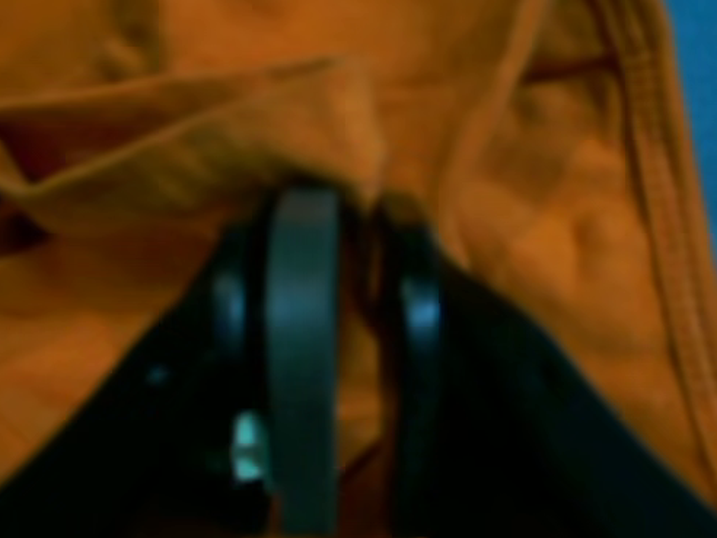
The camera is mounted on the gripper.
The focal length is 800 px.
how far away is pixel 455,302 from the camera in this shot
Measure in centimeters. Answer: It's 8.7 cm away.
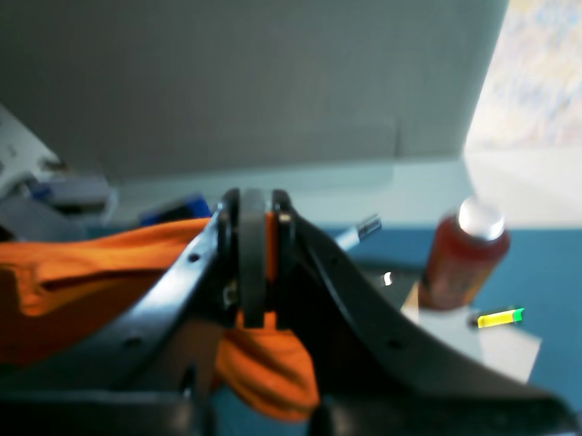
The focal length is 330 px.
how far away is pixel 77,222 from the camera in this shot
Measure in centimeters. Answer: It's 59.2 cm away.
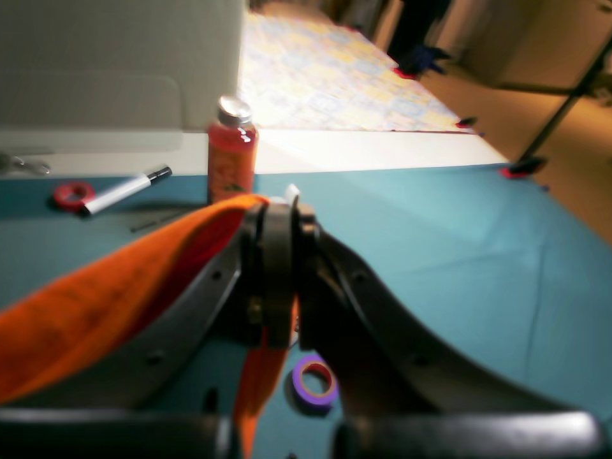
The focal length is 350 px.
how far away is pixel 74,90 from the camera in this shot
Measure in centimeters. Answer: It's 49.8 cm away.
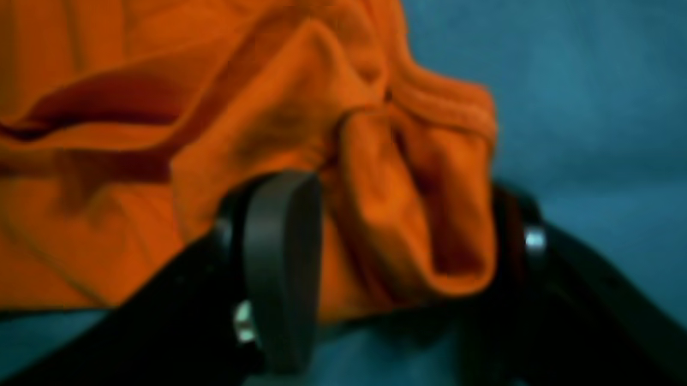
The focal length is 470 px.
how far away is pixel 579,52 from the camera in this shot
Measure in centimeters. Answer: It's 11.4 cm away.
